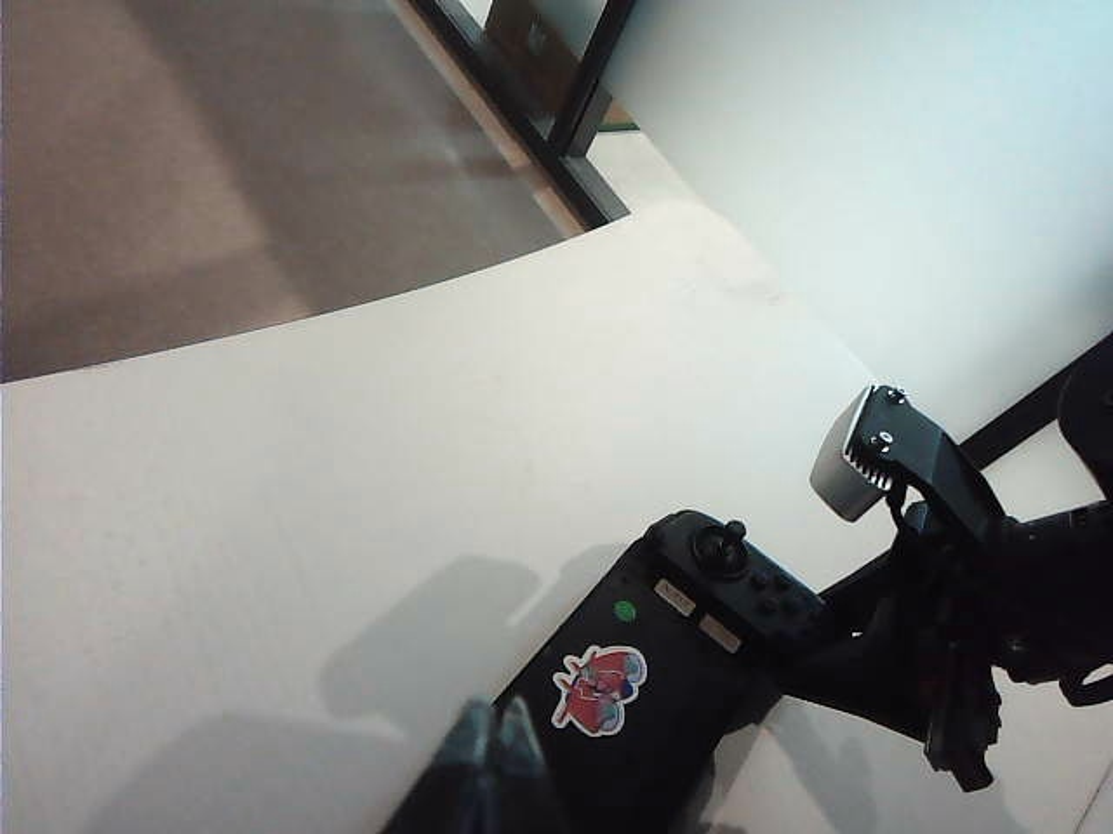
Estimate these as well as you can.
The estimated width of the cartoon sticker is 3.5 centimetres.
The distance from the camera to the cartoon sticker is 33.5 centimetres.
